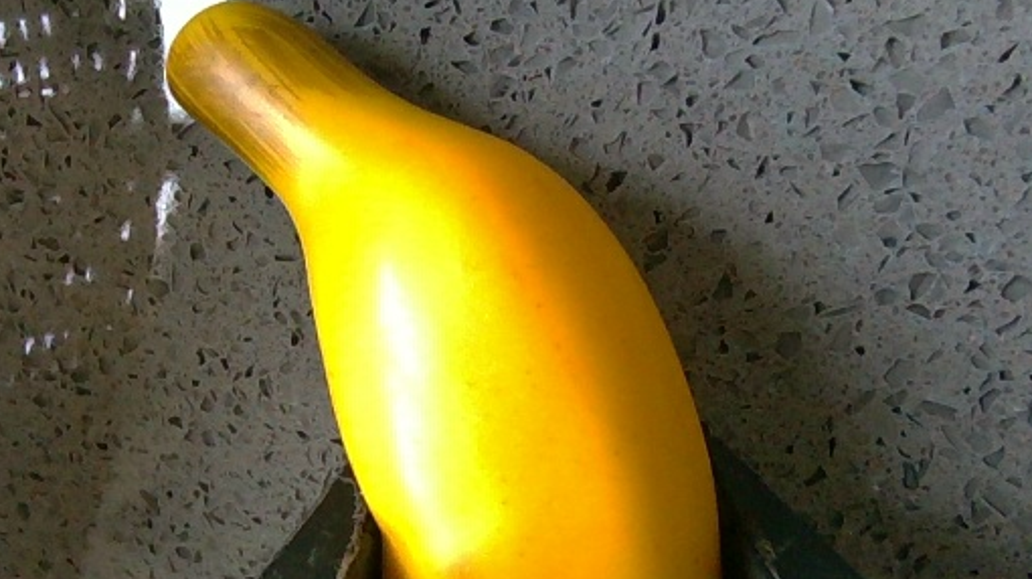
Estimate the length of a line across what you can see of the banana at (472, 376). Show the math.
Actual span ≈ 3.4 cm
Opposite edges: (336, 418), (659, 320)
Span in the image = √((659 − 336)² + (418 − 320)²) = 338 px
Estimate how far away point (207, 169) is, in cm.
11.4
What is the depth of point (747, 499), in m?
0.09
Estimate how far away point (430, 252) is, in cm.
7.7
